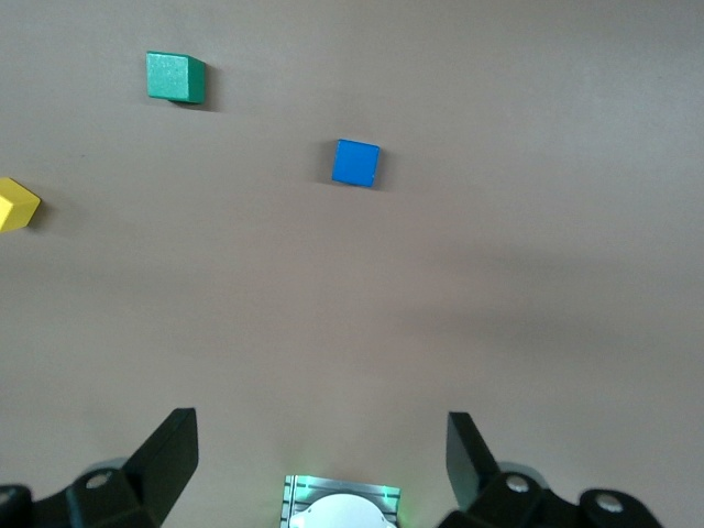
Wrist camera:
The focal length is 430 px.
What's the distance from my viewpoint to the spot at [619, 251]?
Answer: approx. 592mm
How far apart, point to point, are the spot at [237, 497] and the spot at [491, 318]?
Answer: approx. 531mm
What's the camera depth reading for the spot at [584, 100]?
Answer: approx. 534mm
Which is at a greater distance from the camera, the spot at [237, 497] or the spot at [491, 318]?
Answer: the spot at [237, 497]
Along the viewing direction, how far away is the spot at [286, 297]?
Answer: approx. 620mm
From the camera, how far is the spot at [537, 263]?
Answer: approx. 600mm
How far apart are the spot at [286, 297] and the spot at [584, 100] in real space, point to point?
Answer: approx. 474mm
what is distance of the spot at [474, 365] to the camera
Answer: approx. 649mm
